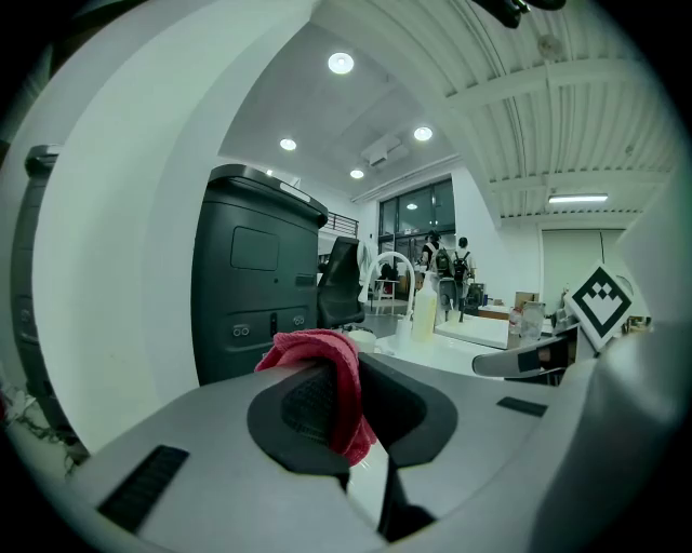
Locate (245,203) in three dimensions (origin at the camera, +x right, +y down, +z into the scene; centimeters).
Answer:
(-31.1, -22.4, 43.8)

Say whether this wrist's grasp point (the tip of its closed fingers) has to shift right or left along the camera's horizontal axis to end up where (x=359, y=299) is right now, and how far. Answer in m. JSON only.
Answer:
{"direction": "right", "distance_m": 0.033}

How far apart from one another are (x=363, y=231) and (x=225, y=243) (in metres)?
7.751

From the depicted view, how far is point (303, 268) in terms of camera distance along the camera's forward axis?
2.123 feet

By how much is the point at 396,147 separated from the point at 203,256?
666.4 centimetres

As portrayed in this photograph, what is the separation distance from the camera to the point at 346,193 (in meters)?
7.349

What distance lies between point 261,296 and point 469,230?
231.37 inches

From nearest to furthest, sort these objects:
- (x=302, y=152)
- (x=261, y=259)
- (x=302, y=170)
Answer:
(x=261, y=259), (x=302, y=152), (x=302, y=170)

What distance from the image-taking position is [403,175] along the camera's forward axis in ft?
18.370

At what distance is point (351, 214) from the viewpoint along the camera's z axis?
25.163 feet

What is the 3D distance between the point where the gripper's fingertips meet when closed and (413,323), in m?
0.667

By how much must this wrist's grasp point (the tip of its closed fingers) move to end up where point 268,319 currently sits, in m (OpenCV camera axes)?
(-0.274, 0.096, 0.411)

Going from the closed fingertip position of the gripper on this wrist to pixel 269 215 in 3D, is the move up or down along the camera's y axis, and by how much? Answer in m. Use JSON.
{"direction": "up", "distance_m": 0.257}

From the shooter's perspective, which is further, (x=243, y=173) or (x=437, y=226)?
(x=437, y=226)

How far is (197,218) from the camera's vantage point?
0.292m

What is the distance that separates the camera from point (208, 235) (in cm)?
37.1

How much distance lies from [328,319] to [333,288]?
0.694 ft

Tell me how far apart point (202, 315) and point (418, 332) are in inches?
31.08

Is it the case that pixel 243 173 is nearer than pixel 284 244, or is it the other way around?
pixel 243 173

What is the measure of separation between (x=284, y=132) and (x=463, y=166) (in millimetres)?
5951

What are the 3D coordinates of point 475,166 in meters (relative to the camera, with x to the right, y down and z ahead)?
(1.922, -1.630, 1.798)

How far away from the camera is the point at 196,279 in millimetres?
353

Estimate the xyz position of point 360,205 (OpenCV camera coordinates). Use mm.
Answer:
(720, -3557, 7917)

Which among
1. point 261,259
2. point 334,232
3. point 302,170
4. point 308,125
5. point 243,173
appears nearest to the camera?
point 243,173

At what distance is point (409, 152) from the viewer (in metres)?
5.075

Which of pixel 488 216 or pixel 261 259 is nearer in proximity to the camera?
pixel 261 259

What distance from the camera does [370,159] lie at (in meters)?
5.385
